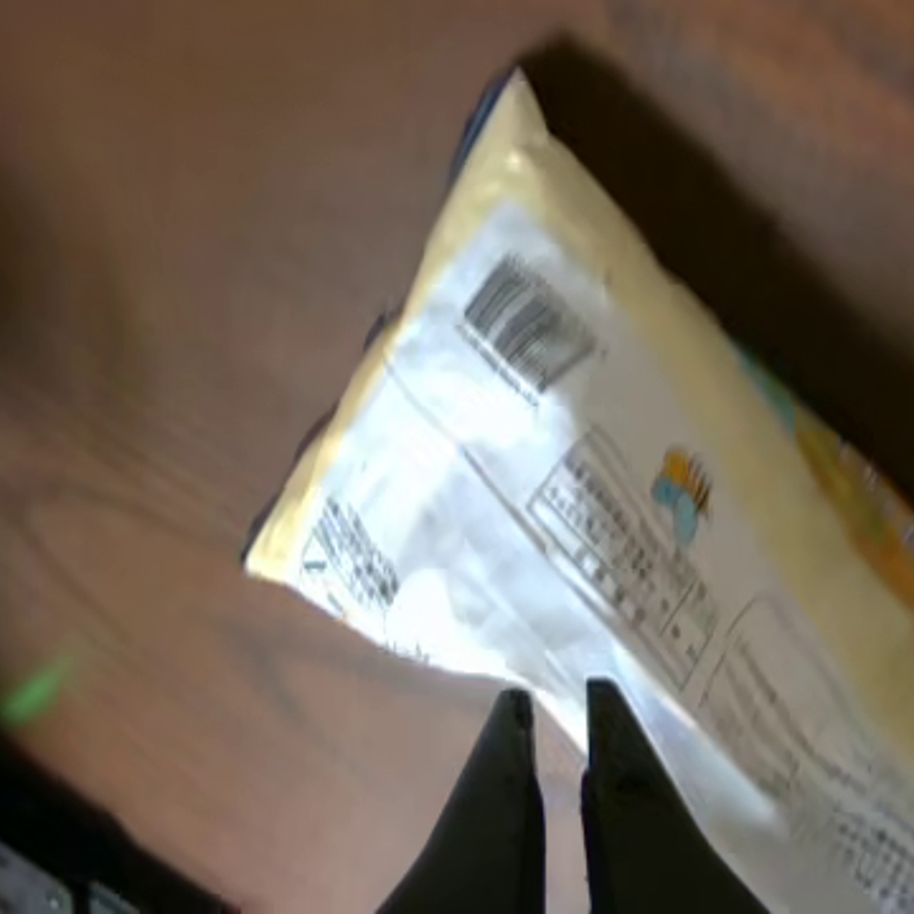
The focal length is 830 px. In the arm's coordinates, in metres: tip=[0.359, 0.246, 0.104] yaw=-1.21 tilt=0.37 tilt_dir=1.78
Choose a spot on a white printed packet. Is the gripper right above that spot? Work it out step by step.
White printed packet: at (577, 509)
Spot straight below the gripper: (641, 570)
Error right in the picture ≈ -0.011 m
Error up in the picture ≈ 0.010 m
Picture right, in the arm's axes = (cos(yaw), sin(yaw)) = (cos(-1.21), sin(-1.21)) = (0.353, -0.936)
Picture up, in the arm's axes = (-sin(yaw), cos(yaw)) = (0.936, 0.353)
Move = error right × picture right + error up × picture up = -0.011 × (0.353, -0.936) + 0.010 × (0.936, 0.353) = (0.005, 0.014) m
Goal = tip + move = (0.359, 0.246) + (0.005, 0.014) = (0.364, 0.260) m
Length of the move = √(0.005² + 0.014²) = 0.015 m
Lined up (within 0.02 m)? 0.015 < 0.02, so yes
